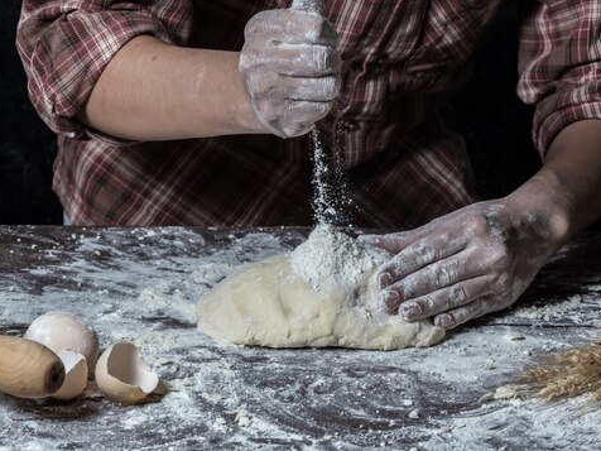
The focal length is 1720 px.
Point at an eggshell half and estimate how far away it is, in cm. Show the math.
Position in the image: (65, 335)
Endpoints: (33, 321), (97, 349)
Size in the image = sqrt((97 - 33)^2 + (349 - 321)^2) = 70 px
Real size: about 5.6 cm
Depth = focal length * real size / size in the image = 1720 * 5.6 / 70 = 137.6 cm
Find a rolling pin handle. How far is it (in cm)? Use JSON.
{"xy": [1, 361], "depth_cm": 125.7}
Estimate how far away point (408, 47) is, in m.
1.729
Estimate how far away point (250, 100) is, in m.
1.426
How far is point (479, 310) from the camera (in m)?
1.487
